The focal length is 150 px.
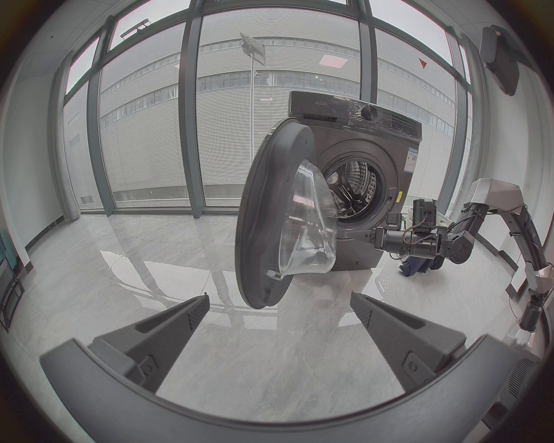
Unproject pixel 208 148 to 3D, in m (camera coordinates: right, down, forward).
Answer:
(-0.602, -0.644, 1.182)

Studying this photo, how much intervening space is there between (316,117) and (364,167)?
304mm

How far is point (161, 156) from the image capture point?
1168 mm

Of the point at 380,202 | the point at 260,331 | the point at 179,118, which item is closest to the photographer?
the point at 260,331

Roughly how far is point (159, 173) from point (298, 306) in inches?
66.28

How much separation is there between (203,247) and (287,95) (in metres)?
1.317

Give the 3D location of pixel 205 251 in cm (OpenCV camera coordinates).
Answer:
(-48.2, 20.0, 94.5)

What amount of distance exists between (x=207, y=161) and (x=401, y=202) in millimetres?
1463

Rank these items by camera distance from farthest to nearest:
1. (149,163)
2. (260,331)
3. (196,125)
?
(149,163) → (196,125) → (260,331)

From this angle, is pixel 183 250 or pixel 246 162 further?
pixel 246 162

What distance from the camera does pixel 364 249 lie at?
2.390 feet

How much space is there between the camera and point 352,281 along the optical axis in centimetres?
74.9

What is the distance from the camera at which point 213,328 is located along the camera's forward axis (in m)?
0.515

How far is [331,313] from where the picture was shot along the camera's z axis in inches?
23.24

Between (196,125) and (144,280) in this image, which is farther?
(196,125)

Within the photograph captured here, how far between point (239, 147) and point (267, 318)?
1247mm

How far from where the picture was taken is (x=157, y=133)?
41.63 inches

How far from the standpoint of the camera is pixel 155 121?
1001 mm

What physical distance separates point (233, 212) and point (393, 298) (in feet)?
4.574

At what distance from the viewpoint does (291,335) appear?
0.509 m

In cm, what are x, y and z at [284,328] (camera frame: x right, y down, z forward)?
(3.2, 44.1, 53.7)

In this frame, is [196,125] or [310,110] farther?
[196,125]

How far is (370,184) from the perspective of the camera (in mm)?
616
